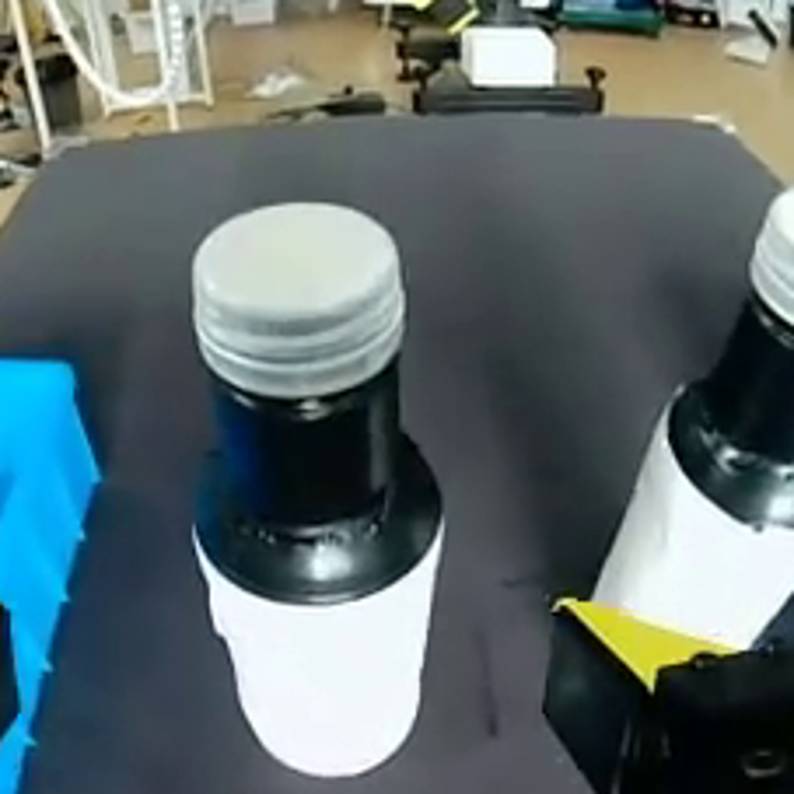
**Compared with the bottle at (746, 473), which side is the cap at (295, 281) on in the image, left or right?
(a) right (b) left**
b

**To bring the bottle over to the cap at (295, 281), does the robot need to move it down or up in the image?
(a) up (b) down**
a

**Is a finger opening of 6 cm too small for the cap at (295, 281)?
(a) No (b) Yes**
a

